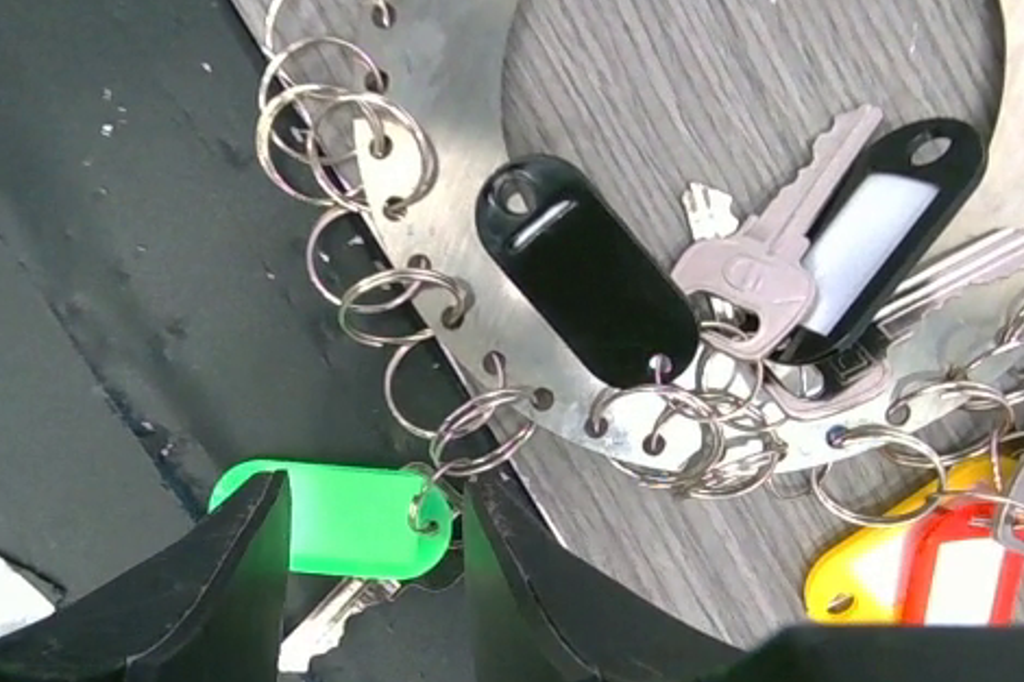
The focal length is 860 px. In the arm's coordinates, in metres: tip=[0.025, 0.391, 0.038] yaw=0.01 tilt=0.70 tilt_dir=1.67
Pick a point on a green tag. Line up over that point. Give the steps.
Green tag: pixel (345, 521)
Spot straight below the gripper: (383, 476)
Gap right in the picture ≈ -0.008 m
Gap up in the picture ≈ -0.010 m
Picture right, in the arm's axes = (cos(yaw), sin(yaw)) = (cos(0.01), sin(0.01)) = (1.000, 0.010)
Picture up, in the arm's axes = (-sin(yaw), cos(yaw)) = (-0.010, 1.000)
Move = gap right * picture right + gap up * picture up = -0.008 * (1.000, 0.010) + (-0.010) * (-0.010, 1.000) = (-0.008, -0.010) m
Goal = tip + move = (0.025, 0.391) + (-0.008, -0.010) = (0.017, 0.381) m
Length of the move = sqrt((-0.008)^2 + (-0.010)^2) = 0.013 m
Already lined up (within 0.02 m)? 0.013 < 0.02, so yes
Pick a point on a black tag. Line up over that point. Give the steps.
Black tag: pixel (584, 271)
Spot straight below the gripper: (383, 476)
Gap right in the picture ≈ 0.034 m
Gap up in the picture ≈ 0.040 m
Picture right, in the arm's axes = (cos(yaw), sin(yaw)) = (cos(0.01), sin(0.01)) = (1.000, 0.010)
Picture up, in the arm's axes = (-sin(yaw), cos(yaw)) = (-0.010, 1.000)
Move = gap right * picture right + gap up * picture up = 0.034 * (1.000, 0.010) + 0.040 * (-0.010, 1.000) = (0.034, 0.040) m
Goal = tip + move = (0.025, 0.391) + (0.034, 0.040) = (0.059, 0.431) m
Length of the move = sqrt(0.034^2 + 0.040^2) = 0.052 m
Already lined up (within 0.02 m)? 0.052 >= 0.02, so no
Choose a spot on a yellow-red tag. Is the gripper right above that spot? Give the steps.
Yellow-red tag: pixel (933, 552)
Spot straight below the gripper: (383, 476)
Gap right in the picture ≈ 0.106 m
Gap up in the picture ≈ -0.013 m
Picture right, in the arm's axes = (cos(yaw), sin(yaw)) = (cos(0.01), sin(0.01)) = (1.000, 0.010)
Picture up, in the arm's axes = (-sin(yaw), cos(yaw)) = (-0.010, 1.000)
Move = gap right * picture right + gap up * picture up = 0.106 * (1.000, 0.010) + (-0.013) * (-0.010, 1.000) = (0.106, -0.012) m
Goal = tip + move = (0.025, 0.391) + (0.106, -0.012) = (0.131, 0.379) m
Length of the move = sqrt(0.106^2 + (-0.012)^2) = 0.107 m
Lined up (within 0.02 m)? 0.107 >= 0.02, so no
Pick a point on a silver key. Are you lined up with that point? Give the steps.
Silver key: pixel (325, 624)
Spot straight below the gripper: (383, 476)
Gap right in the picture ≈ -0.012 m
Gap up in the picture ≈ -0.034 m
Picture right, in the arm's axes = (cos(yaw), sin(yaw)) = (cos(0.01), sin(0.01)) = (1.000, 0.010)
Picture up, in the arm's axes = (-sin(yaw), cos(yaw)) = (-0.010, 1.000)
Move = gap right * picture right + gap up * picture up = -0.012 * (1.000, 0.010) + (-0.034) * (-0.010, 1.000) = (-0.012, -0.034) m
Goal = tip + move = (0.025, 0.391) + (-0.012, -0.034) = (0.013, 0.357) m
Length of the move = sqrt((-0.012)^2 + (-0.034)^2) = 0.036 m
Lined up (within 0.02 m)? 0.036 >= 0.02, so no
